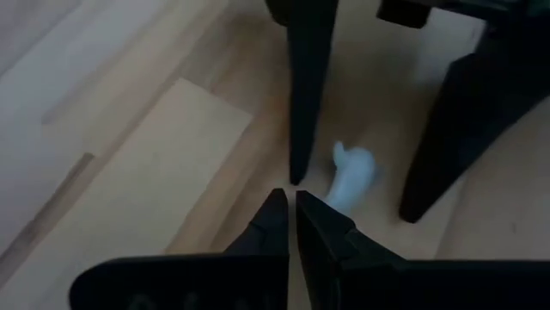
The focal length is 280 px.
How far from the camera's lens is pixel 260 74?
0.427ft

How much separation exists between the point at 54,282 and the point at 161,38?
0.365 ft

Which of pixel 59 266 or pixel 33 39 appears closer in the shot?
pixel 59 266

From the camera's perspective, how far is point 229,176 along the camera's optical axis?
0.380 ft

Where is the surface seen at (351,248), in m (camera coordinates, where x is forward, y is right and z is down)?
(0.065, 0.017, 0.021)

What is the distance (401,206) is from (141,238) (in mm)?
104

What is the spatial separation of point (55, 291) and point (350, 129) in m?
0.13

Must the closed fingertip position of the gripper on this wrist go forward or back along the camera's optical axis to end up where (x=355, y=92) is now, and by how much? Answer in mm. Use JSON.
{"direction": "forward", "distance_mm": 20}

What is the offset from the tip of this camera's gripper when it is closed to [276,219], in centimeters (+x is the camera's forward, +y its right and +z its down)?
(-3.0, -1.0, -0.2)

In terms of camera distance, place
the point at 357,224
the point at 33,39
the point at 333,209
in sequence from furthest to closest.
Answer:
the point at 33,39
the point at 357,224
the point at 333,209

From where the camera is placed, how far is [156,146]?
118 mm

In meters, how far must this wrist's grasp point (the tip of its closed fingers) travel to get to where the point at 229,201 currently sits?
0.03

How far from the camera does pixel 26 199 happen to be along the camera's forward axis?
0.360 ft

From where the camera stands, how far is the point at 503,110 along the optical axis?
0.308ft

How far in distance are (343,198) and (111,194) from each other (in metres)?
0.09

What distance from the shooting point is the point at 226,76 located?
0.13m

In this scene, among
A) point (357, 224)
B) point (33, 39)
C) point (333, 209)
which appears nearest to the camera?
point (333, 209)

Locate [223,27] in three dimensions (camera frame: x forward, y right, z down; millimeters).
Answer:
(137, -26, -64)

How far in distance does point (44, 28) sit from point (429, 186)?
0.19 m

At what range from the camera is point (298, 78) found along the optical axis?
105mm

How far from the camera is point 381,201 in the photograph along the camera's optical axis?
0.11 m

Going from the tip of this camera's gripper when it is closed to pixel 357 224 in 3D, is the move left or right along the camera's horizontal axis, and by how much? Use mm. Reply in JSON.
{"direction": "right", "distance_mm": 22}

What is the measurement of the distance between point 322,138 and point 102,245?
9.8cm

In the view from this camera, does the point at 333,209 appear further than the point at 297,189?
No

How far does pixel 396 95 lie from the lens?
130 millimetres

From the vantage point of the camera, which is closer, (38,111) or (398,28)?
(38,111)

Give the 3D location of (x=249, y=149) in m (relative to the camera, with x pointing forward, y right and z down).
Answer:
(0.119, -0.012, -0.003)
